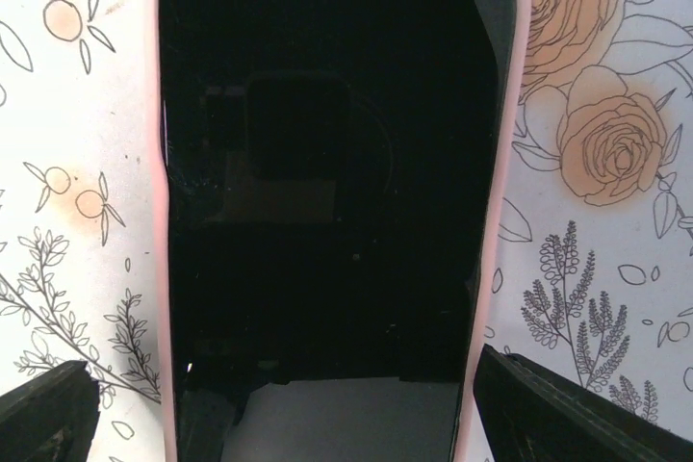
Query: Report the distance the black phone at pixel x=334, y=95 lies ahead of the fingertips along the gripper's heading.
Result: roughly 26 millimetres
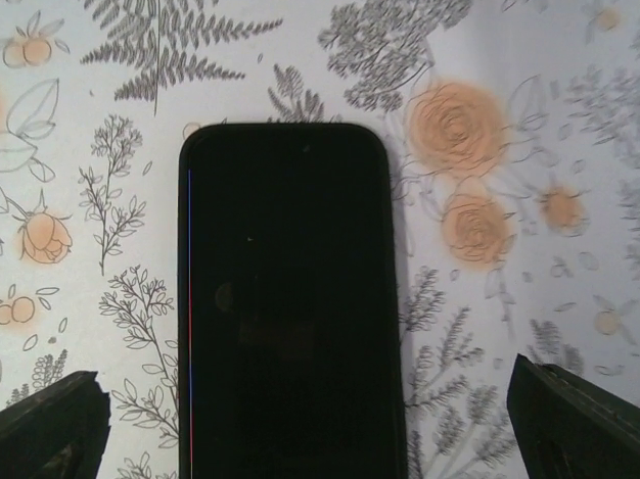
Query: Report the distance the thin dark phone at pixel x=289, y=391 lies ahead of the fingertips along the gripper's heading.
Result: roughly 44 millimetres
